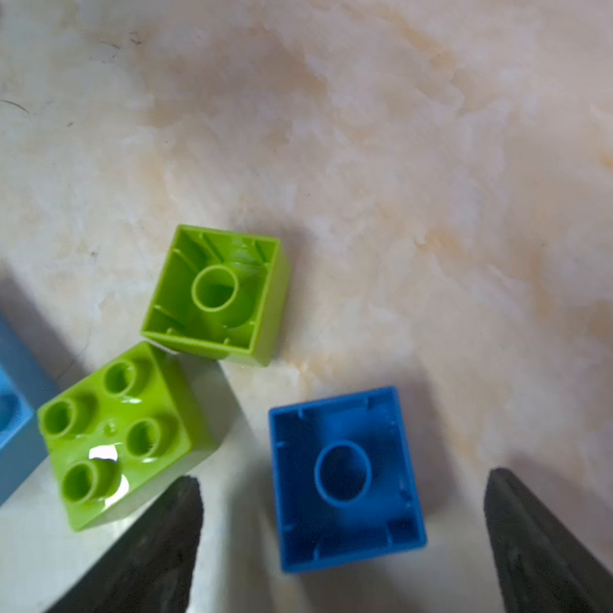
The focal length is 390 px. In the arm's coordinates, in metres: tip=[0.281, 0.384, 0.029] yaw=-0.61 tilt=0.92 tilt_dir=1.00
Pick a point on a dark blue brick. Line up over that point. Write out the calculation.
Dark blue brick: at (345, 479)
Spot straight below the gripper: (345, 496)
Offset right in the picture ~ 0.000 m
Offset up in the picture ~ 0.004 m
Picture right, in the arm's axes = (cos(yaw), sin(yaw)) = (cos(-0.61), sin(-0.61)) = (0.820, -0.573)
Picture up, in the arm's axes = (-sin(yaw), cos(yaw)) = (0.573, 0.820)
Move = offset right * picture right + offset up * picture up = 0.000 * (0.820, -0.573) + 0.004 * (0.573, 0.820) = (0.002, 0.003) m
Goal = tip + move = (0.281, 0.384) + (0.002, 0.003) = (0.283, 0.387) m
Distance to move = sqrt(0.002**2 + 0.003**2) = 0.004 m
Already lined up (within 0.02 m)? 0.004 < 0.02, so yes
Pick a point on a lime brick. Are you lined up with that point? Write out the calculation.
Lime brick: at (120, 434)
Spot straight below the gripper: (345, 496)
Offset right in the picture ~ -0.057 m
Offset up in the picture ~ 0.012 m
Picture right, in the arm's axes = (cos(yaw), sin(yaw)) = (cos(-0.61), sin(-0.61)) = (0.820, -0.573)
Picture up, in the arm's axes = (-sin(yaw), cos(yaw)) = (0.573, 0.820)
Move = offset right * picture right + offset up * picture up = -0.057 * (0.820, -0.573) + 0.012 * (0.573, 0.820) = (-0.040, 0.043) m
Goal = tip + move = (0.281, 0.384) + (-0.040, 0.043) = (0.241, 0.427) m
Distance to move = sqrt((-0.040)**2 + 0.043**2) = 0.059 m
Lined up (within 0.02 m)? 0.059 >= 0.02, so no
